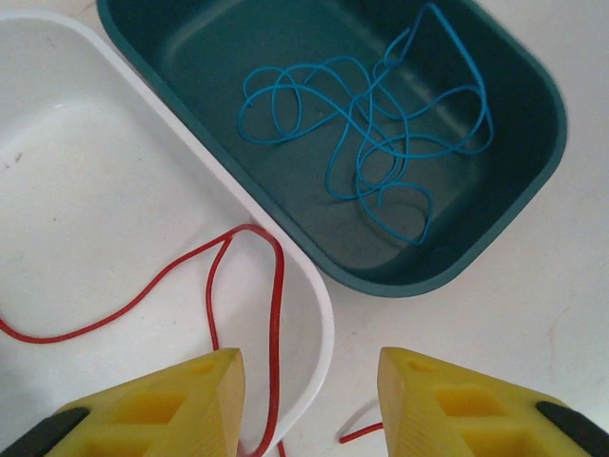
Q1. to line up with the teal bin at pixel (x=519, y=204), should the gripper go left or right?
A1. right

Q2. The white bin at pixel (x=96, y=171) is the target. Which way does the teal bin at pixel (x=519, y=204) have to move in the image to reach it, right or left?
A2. left

